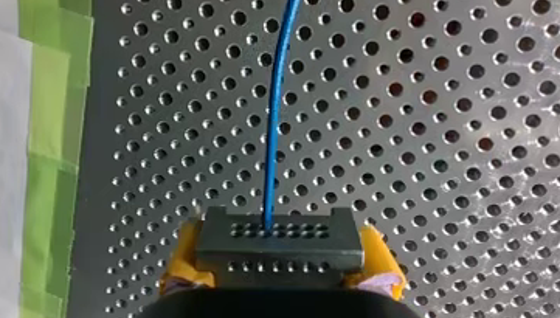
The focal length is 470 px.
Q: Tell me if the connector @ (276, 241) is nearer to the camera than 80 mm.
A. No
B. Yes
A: A
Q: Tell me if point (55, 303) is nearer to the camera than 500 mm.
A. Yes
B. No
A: A
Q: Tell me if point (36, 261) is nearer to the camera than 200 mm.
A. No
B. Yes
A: A
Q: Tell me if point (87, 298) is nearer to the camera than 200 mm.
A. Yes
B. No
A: B
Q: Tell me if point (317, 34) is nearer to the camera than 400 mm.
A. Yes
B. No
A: A
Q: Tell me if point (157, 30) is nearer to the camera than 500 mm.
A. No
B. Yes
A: B
